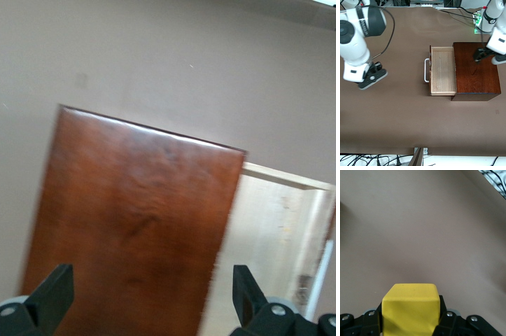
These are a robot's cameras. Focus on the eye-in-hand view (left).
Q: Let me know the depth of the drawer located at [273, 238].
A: approximately 18.1 inches
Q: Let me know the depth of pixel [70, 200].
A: approximately 14.2 inches
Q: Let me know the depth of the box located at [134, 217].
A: approximately 14.3 inches
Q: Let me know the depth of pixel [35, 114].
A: approximately 22.2 inches
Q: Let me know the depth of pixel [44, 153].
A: approximately 22.3 inches
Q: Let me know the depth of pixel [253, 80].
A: approximately 22.1 inches
